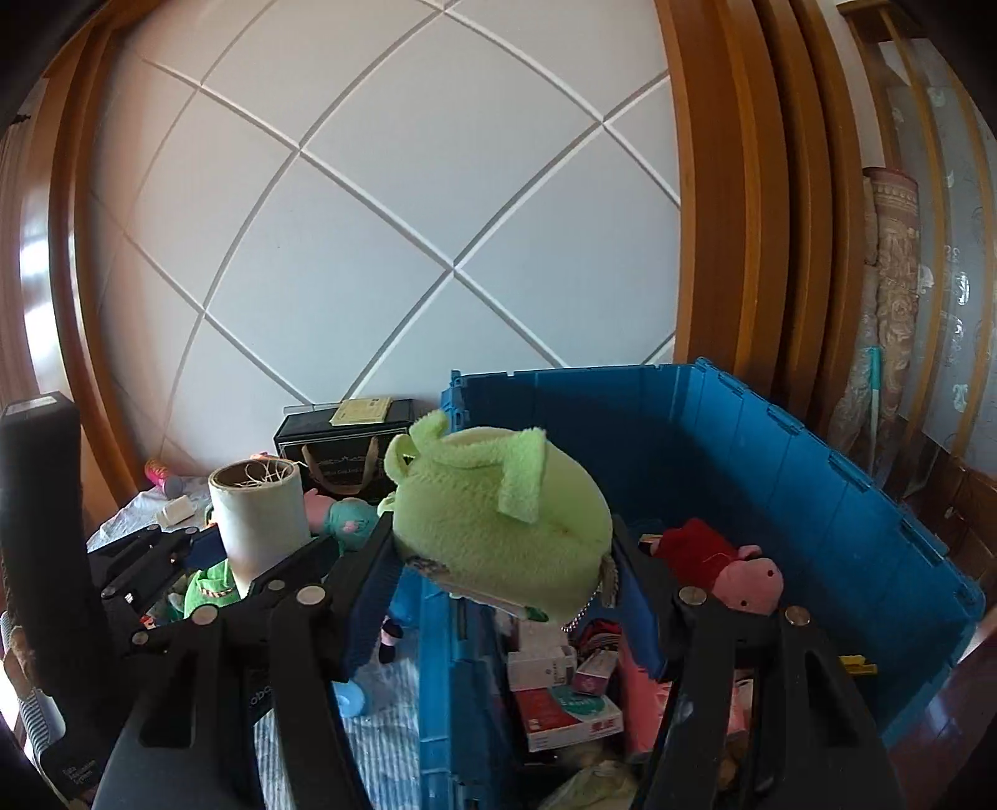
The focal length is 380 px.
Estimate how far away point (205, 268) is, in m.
0.569
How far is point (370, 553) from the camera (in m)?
0.089
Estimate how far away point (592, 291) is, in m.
0.693
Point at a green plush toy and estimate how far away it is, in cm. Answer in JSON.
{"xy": [499, 527], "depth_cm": 9.4}
